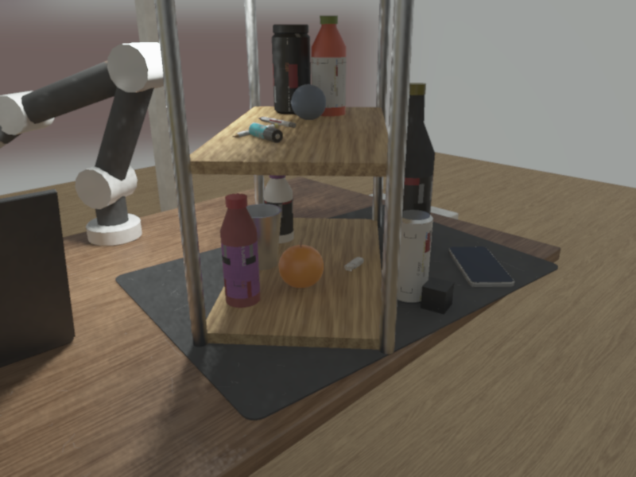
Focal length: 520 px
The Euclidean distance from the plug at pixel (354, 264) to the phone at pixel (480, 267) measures 217 mm.
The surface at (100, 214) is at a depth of 1005 mm.
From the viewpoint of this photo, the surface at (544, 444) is 1767 mm away.
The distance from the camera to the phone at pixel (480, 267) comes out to 884 mm.
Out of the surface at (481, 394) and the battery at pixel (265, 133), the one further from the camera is the surface at (481, 394).
